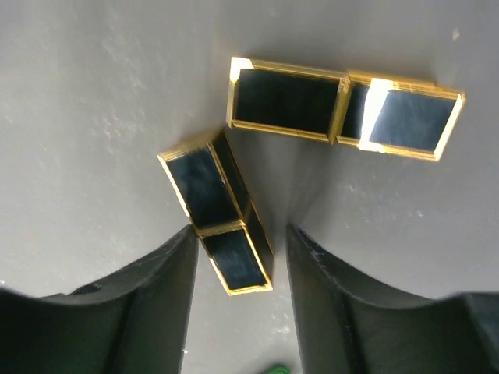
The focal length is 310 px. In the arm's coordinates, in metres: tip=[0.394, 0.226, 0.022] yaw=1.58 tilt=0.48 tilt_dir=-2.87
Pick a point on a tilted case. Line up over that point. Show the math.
Tilted case: at (222, 226)
Spot straight below the gripper: (241, 231)
Gap right in the image ≈ -0.006 m
Gap up in the image ≈ 0.012 m
Image right, in the arm's axes = (cos(yaw), sin(yaw)) = (cos(1.58), sin(1.58)) = (-0.009, 1.000)
Image up, in the arm's axes = (-sin(yaw), cos(yaw)) = (-1.000, -0.009)
Move = gap right × image right + gap up × image up = -0.006 × (-0.009, 1.000) + 0.012 × (-1.000, -0.009) = (-0.012, -0.006) m
New position = tip + move = (0.394, 0.226) + (-0.012, -0.006) = (0.382, 0.220) m
Distance to move = √((-0.012)² + (-0.006)²) = 0.013 m
Lined up before moving (within 0.02 m)? 0.013 < 0.02, so yes
